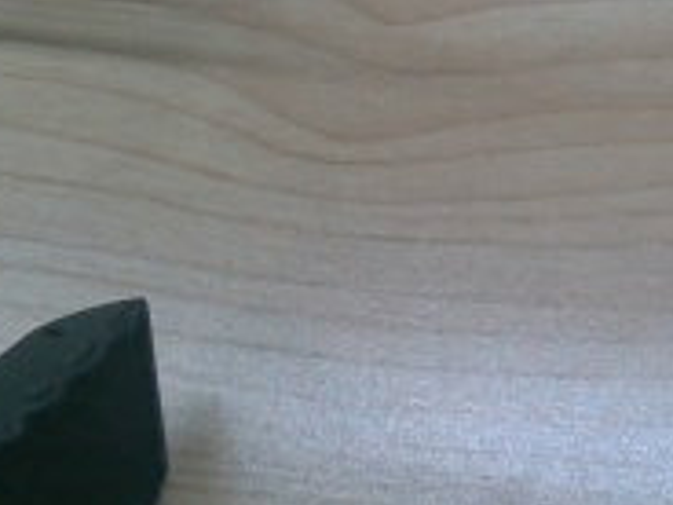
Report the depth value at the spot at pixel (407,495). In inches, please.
Around 3.9 inches.
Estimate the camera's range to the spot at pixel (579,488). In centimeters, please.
That's 9.7 centimeters.
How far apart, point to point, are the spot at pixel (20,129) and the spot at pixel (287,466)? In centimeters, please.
Somewhere around 7.1 centimeters.
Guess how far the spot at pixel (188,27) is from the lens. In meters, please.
I'd say 0.141 meters.
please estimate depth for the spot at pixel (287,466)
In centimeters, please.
The spot at pixel (287,466) sits about 10.4 centimeters away.
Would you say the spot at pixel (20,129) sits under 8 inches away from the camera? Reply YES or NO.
YES
